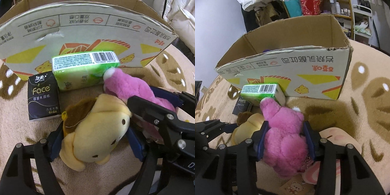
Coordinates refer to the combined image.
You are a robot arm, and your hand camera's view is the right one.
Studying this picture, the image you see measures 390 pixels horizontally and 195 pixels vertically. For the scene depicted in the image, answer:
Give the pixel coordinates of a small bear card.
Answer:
(295, 186)

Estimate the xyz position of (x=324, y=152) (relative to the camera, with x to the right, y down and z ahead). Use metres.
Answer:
(0.027, 0.044, 0.062)

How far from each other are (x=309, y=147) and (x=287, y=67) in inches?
3.67

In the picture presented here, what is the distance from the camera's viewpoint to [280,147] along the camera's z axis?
84 millimetres

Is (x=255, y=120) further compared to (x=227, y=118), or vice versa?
(x=227, y=118)

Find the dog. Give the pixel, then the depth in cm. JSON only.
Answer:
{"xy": [250, 124], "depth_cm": 12.4}

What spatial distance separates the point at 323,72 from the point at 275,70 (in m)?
0.061

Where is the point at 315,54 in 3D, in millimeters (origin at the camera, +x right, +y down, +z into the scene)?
(23, -41, 81)

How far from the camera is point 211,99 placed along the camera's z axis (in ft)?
0.922

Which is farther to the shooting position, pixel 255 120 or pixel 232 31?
pixel 232 31

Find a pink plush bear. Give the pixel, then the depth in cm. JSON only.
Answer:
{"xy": [286, 135], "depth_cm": 9.8}

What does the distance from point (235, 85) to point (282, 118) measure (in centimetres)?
16.4

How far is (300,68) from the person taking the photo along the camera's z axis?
106mm

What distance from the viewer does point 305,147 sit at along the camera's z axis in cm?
8.6

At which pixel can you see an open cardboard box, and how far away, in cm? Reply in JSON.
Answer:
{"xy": [286, 66], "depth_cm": 10.6}

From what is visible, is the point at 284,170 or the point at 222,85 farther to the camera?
the point at 222,85

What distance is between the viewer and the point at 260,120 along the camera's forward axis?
0.418ft

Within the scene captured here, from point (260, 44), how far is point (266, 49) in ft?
0.080

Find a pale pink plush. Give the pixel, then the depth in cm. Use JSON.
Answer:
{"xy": [339, 138], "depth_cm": 8.8}

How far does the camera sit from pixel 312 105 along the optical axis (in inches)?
6.55

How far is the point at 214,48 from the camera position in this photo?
2.310 feet

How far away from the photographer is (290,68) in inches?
4.29
